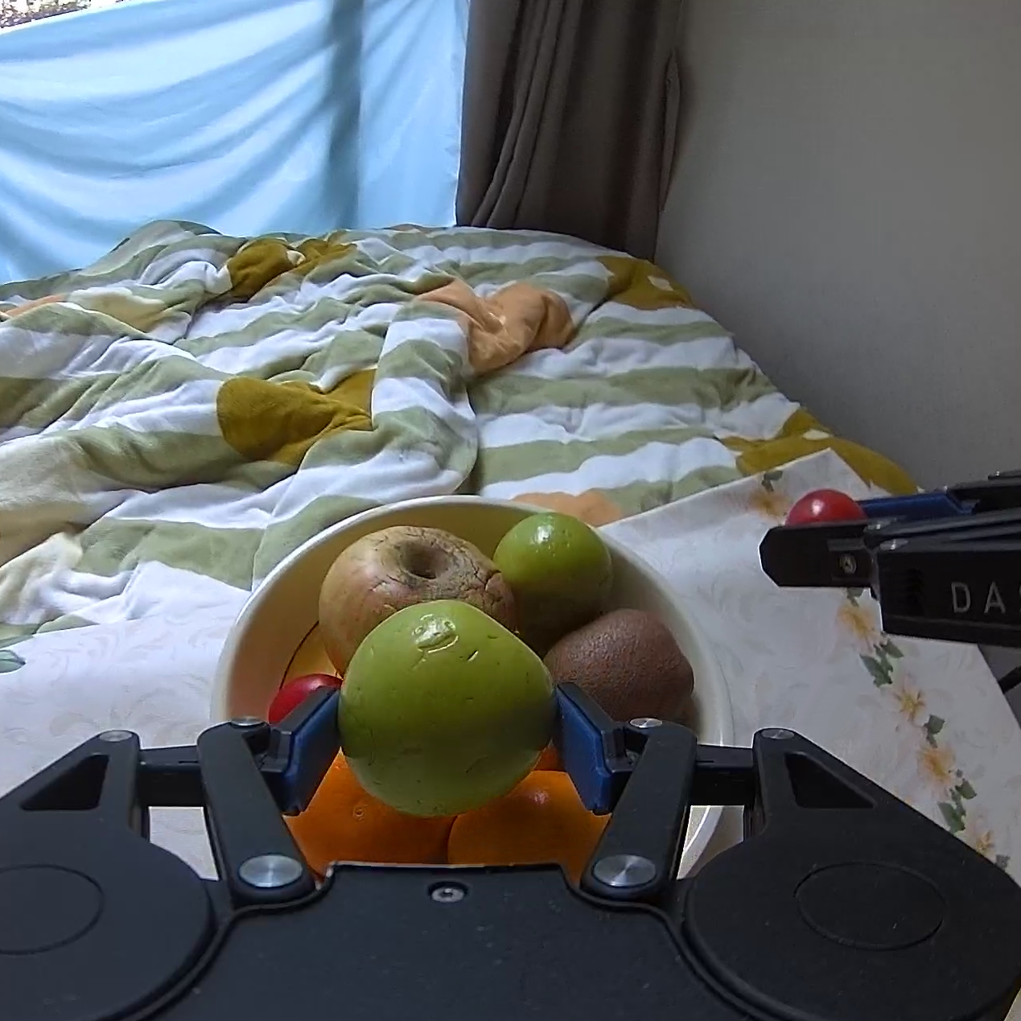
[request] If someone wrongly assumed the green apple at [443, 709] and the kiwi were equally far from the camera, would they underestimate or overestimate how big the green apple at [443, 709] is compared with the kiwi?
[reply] Overestimate
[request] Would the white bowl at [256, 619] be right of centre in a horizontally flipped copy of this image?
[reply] Yes
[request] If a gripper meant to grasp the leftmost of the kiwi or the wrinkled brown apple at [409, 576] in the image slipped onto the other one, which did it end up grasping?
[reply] The kiwi
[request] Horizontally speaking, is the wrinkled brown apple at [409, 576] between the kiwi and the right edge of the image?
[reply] No
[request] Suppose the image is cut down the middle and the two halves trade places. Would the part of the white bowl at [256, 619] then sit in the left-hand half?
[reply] No
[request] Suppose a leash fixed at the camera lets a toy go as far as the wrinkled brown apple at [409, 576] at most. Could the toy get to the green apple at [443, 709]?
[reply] Yes
